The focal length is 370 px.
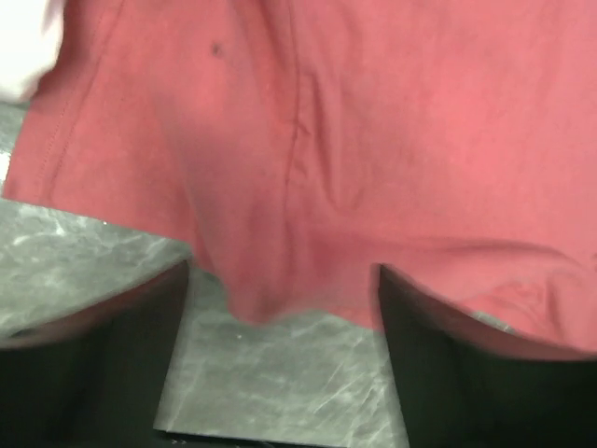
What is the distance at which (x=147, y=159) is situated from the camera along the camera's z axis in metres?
0.197

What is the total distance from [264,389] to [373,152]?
0.605ft

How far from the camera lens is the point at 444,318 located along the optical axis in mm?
88

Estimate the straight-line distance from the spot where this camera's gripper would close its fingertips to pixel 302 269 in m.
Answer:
0.096

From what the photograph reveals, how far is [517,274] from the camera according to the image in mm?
318

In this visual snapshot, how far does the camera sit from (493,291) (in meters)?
0.315

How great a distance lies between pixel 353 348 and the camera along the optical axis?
0.281 metres

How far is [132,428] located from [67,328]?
34 mm

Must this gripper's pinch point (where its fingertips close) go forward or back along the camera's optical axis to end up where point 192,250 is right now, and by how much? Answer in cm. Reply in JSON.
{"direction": "forward", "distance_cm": 7.0}

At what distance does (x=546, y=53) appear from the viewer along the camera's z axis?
264 millimetres

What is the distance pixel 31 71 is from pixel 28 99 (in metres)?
0.038

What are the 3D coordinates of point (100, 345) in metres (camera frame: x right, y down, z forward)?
(-0.042, 0.025, 0.077)

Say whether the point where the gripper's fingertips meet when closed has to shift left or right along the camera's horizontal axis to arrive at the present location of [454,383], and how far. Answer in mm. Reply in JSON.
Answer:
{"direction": "right", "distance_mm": 36}

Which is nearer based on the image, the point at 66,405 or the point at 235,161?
the point at 66,405

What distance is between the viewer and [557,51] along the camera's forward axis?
0.875ft

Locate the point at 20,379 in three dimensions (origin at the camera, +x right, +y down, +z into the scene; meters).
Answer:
(-0.042, 0.023, 0.055)

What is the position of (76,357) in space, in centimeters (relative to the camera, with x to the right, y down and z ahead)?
(-4.2, 2.5, 6.9)

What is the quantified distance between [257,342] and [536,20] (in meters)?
0.297

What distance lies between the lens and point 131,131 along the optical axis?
19.0 cm

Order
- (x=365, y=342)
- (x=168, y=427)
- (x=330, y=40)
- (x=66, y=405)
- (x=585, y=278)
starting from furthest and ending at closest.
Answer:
(x=585, y=278)
(x=365, y=342)
(x=168, y=427)
(x=330, y=40)
(x=66, y=405)

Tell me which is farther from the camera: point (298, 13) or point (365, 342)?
point (365, 342)

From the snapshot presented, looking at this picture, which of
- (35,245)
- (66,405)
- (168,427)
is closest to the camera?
(66,405)

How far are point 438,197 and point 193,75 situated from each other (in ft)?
0.609

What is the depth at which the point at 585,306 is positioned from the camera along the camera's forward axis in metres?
0.367

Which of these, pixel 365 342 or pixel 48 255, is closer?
pixel 48 255

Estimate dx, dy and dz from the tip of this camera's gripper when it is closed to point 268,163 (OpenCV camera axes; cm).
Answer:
(-1.1, -5.5, 7.0)

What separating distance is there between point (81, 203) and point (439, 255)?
0.245 meters
